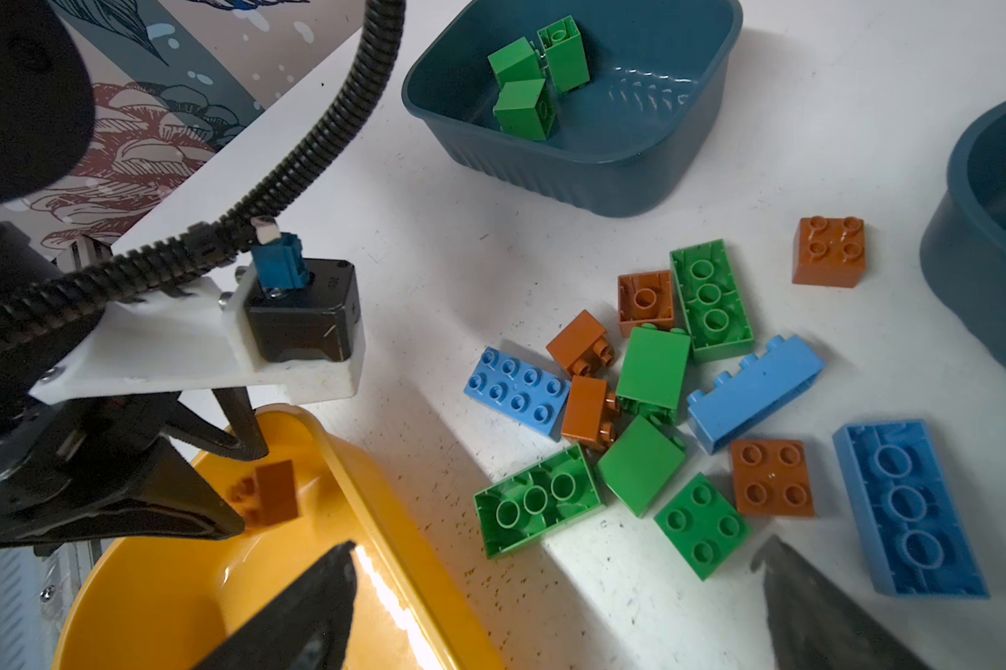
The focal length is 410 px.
### the green brick @ x=715, y=316, width
[cm]
approximately 3.2 centimetres

### Estimate the actual length of the blue lego @ x=776, y=377. [cm]
approximately 6.6 centimetres

### From this vantage point, how far off is the blue lego @ x=776, y=377, in cm?
approximately 19.7 centimetres

